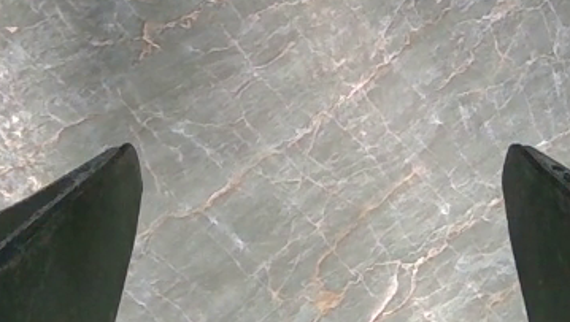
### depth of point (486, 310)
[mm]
333 millimetres

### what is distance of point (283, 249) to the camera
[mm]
294 millimetres

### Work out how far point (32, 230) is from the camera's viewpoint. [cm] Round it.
10 centimetres

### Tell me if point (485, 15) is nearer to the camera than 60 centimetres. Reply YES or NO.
YES

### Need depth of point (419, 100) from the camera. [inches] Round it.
11 inches

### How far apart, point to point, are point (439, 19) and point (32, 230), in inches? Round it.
8 inches

